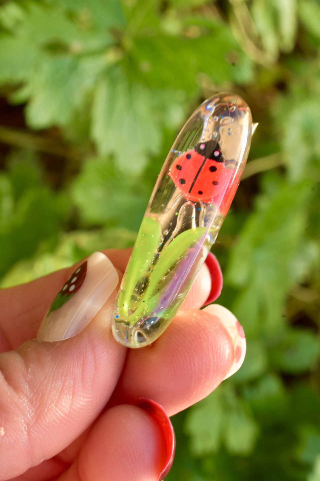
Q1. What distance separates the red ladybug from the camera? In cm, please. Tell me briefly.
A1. About 11.3 cm from the camera.

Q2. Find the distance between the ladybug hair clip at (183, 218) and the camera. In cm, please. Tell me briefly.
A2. Roughly 11.3 cm from the viewpoint.

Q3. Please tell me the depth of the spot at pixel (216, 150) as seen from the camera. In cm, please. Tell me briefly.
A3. Roughly 11.2 cm.

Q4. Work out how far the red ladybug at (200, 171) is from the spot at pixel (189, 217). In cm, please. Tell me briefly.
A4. Roughly 0.8 cm in a straight line.

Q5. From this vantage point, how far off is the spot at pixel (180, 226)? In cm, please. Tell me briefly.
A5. Looks like 11.3 cm.

